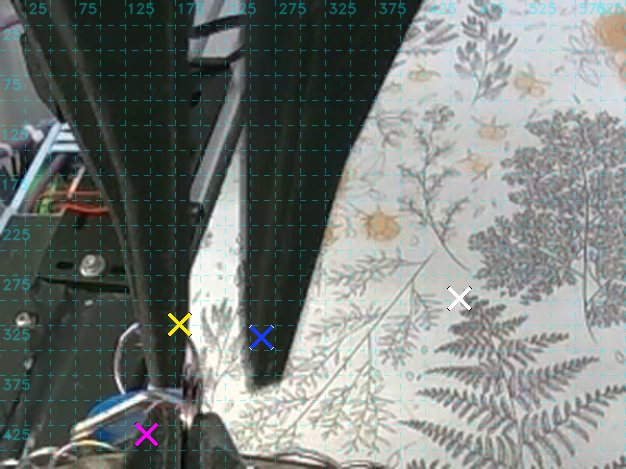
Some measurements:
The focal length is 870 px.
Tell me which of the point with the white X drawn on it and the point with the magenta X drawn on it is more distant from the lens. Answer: The point with the white X drawn on it.
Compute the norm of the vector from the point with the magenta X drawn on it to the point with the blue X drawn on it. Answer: Roughly 2.4 cm.
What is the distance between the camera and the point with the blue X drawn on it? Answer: Roughly 13.5 cm.
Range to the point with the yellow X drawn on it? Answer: Roughly 12.9 cm.
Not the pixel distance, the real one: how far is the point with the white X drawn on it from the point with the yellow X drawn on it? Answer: Roughly 33.4 cm.
